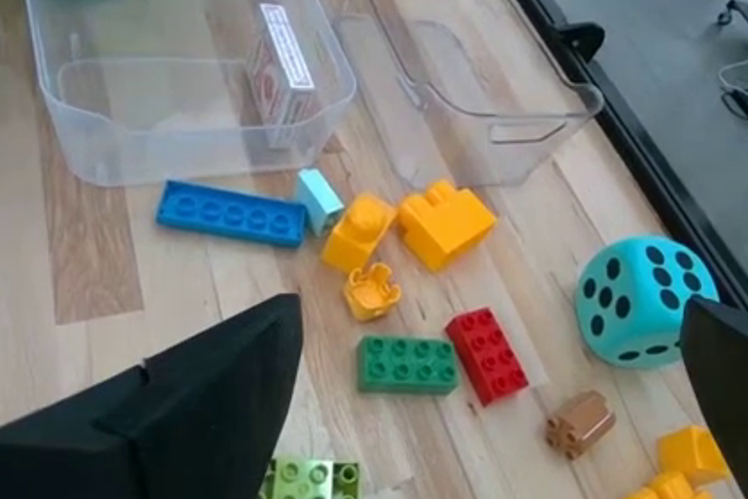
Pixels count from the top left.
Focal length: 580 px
Which way does the green brick located at [407, 363] slide in the picture if it's pulled toward the long blue brick located at [235, 215], right or left?
=> left
If the green brick located at [407, 363] were moved slightly rightward in the frame, would it get farther from the long blue brick located at [235, 215] in the image?
=> yes
